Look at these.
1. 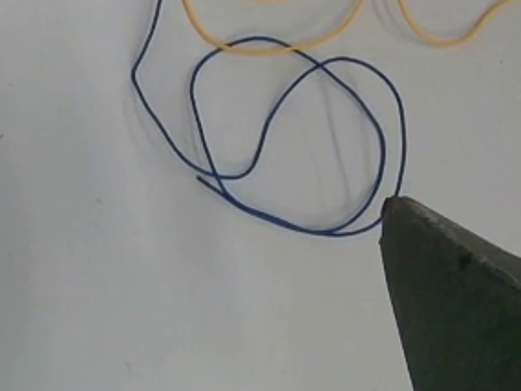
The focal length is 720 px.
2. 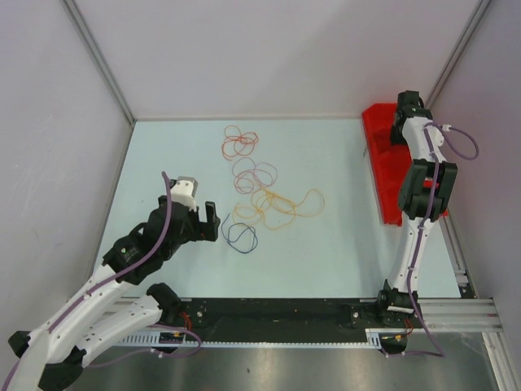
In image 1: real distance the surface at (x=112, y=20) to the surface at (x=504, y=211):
0.222 metres
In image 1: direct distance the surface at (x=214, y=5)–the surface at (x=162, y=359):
0.175 metres
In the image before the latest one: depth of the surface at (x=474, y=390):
0.111 metres
